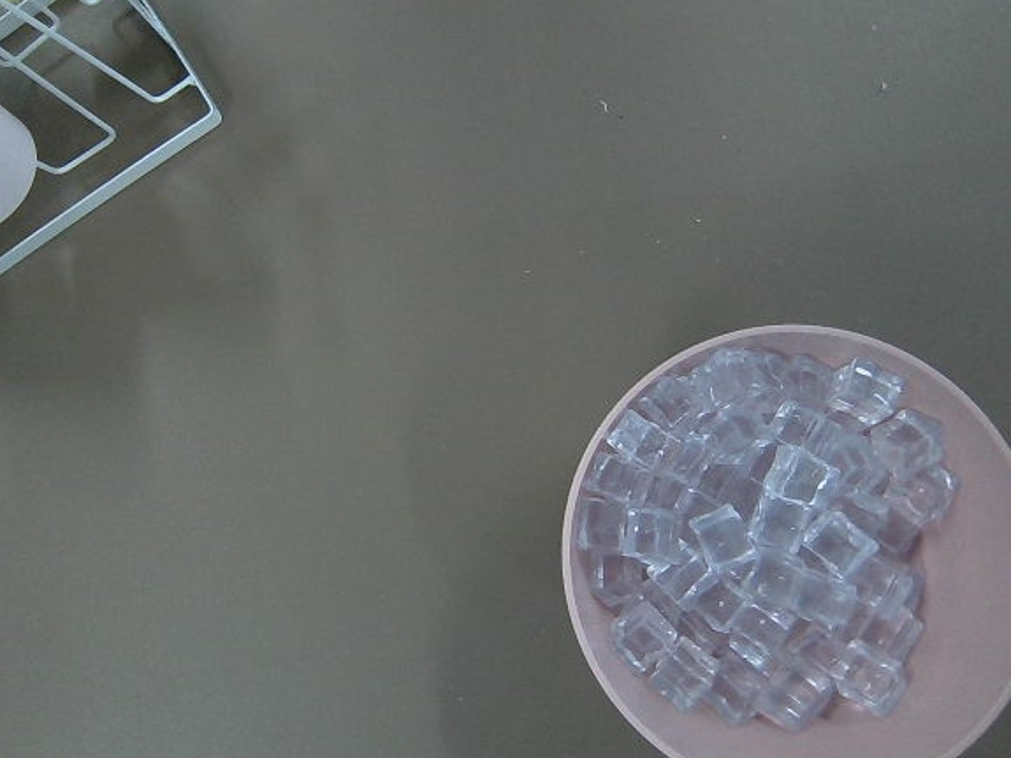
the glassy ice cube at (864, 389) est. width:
3cm
